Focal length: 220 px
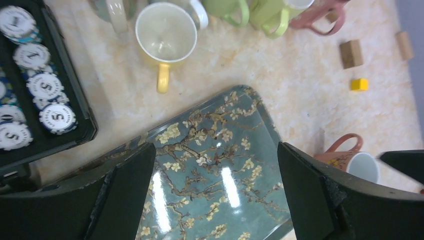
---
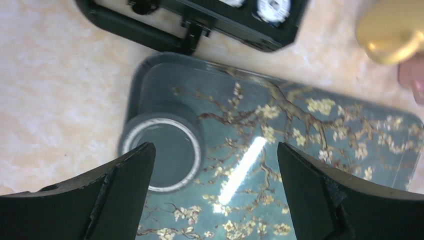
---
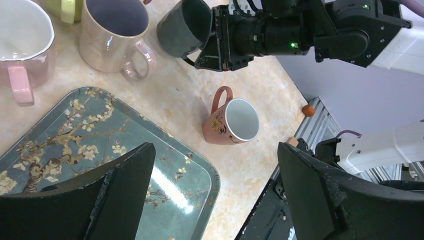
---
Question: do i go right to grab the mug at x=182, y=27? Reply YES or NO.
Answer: NO

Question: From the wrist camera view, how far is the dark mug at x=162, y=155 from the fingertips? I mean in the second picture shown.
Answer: 2.9 inches

